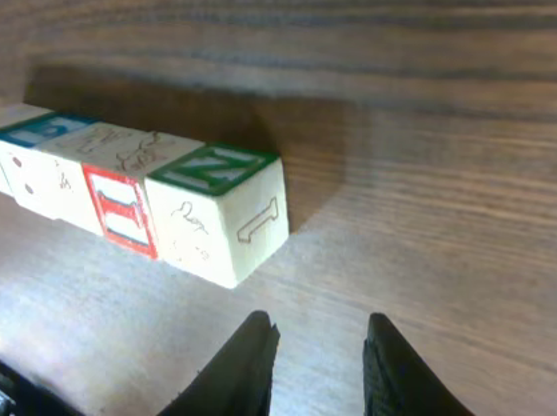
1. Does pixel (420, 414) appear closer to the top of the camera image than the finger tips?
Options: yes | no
no
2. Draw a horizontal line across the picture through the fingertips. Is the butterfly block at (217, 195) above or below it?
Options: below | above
above
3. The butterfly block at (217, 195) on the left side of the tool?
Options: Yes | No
Yes
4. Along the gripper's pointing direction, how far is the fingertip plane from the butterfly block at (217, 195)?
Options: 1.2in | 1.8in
1.2in
